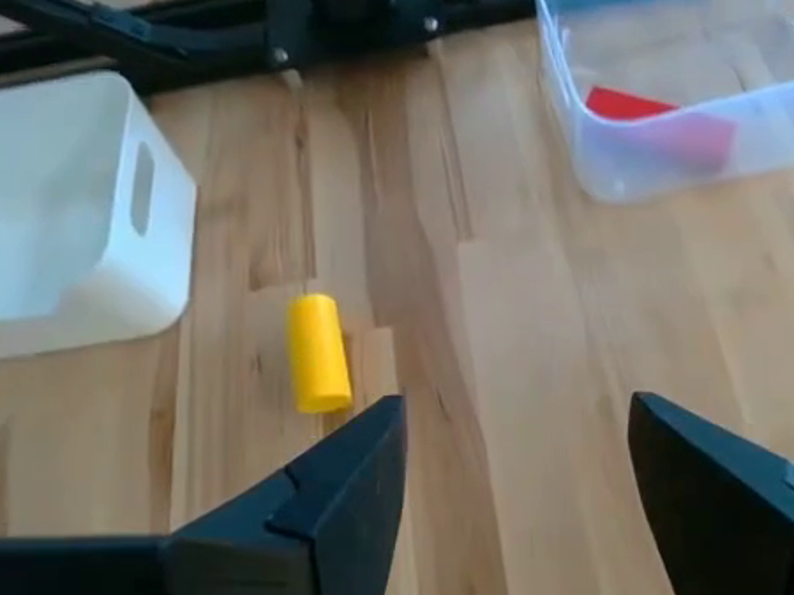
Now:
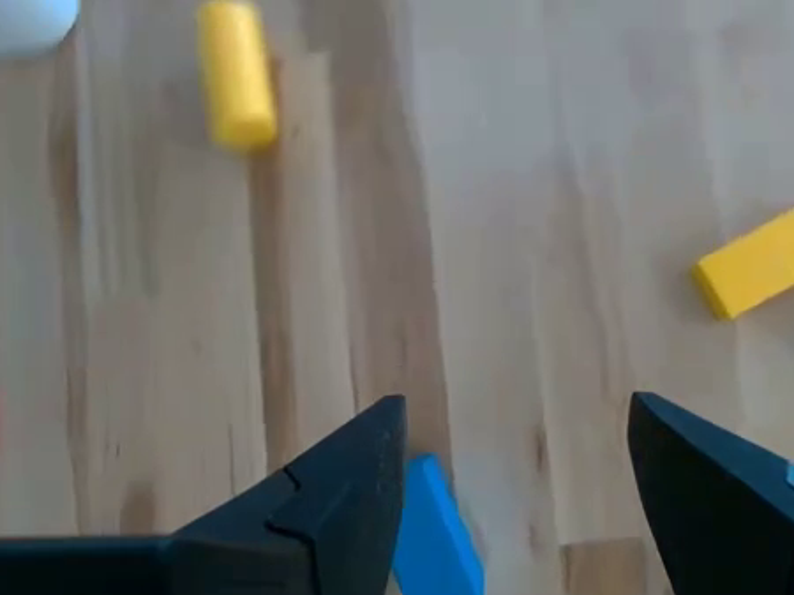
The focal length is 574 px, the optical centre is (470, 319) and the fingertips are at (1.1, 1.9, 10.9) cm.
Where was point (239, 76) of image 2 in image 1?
[320, 357]
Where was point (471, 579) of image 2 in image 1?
out of view
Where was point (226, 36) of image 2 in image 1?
[310, 323]
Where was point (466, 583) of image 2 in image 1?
out of view
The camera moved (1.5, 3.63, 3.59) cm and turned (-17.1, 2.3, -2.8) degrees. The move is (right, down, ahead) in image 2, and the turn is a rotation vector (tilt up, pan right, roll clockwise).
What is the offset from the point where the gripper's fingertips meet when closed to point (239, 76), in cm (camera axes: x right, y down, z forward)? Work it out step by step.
In image 1: (320, 357)
Lens distortion: small
With the camera's turn undone = (320, 357) rotated by (17.1, -2.3, 2.8) degrees = (293, 174)
Parallax in y = 174 − 76 = 98 px
Pixels from centre = 174 − 319 = -145 px
Depth = (focal length × move down − pixels from centre × move ahead) / parallax = (574 × 3.63 − (-145) × 3.59) / 98 = (2083.62 − (-520.55)) / 98 = 2604.17 / 98 = 26.6 cm
Right of the camera ≈ -10.8 cm
Down from the camera ≈ -11.3 cm
Offset = (right, down, depth) − fingertips = (-10.8, -11.3, 26.6) − (1.1, 1.9, 10.9) = (-11.9, -13.2, 15.7) cm
Is that point where the fingertips would close? no
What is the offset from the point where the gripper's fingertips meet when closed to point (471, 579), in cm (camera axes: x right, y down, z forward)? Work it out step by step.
In image 1: out of view, so can't triangulate
Estimated depth ≈ 23.3 cm
Right of the camera = (x − centre x) × depth / focal length = (471 − 470) × 23.3 / 574 = 0.0 cm
Down from the camera = (y − centre y) × depth / focal length = (579 − 319) × 23.3 / 574 = 10.6 cm
Offset = (right, down, depth) − fingertips = (0.0, 10.6, 23.3) − (1.1, 1.9, 10.9) = (-1.1, 8.7, 12.4) cm
Is that point where the fingertips would close? no
